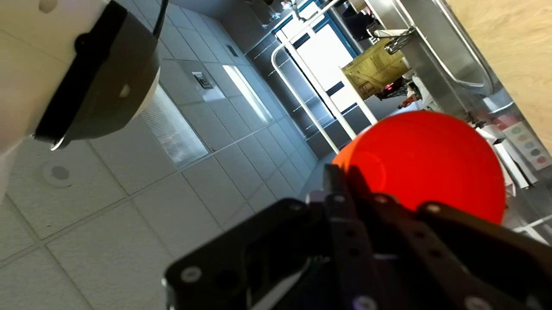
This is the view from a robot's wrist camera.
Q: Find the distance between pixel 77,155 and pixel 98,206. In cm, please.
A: 44.3 cm
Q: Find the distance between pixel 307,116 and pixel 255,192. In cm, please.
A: 306.5 cm
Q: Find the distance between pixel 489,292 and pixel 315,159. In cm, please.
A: 647.9 cm
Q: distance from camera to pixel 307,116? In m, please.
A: 6.759 m
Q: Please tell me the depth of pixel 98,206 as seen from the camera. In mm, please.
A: 2414 mm
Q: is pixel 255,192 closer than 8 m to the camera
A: Yep
